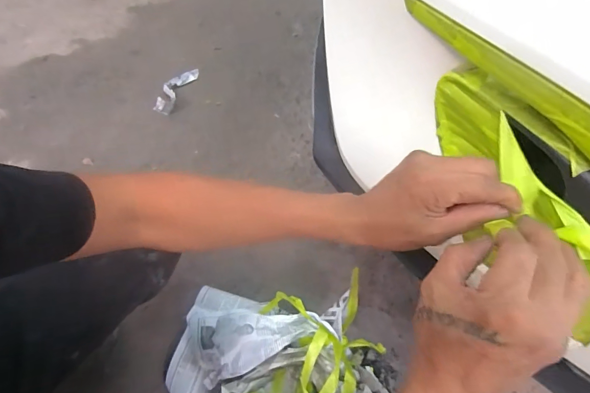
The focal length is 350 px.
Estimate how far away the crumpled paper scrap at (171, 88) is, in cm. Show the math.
Endpoints: (196, 68), (160, 113)
True span: about 19.8 cm
Span in the image = sqrt((196 - 160)^2 + (113 - 68)^2) = 58 px
Distance from the camera = focal length * true span / span in the image = 350 * 19.8 / 58 = 119.5 cm
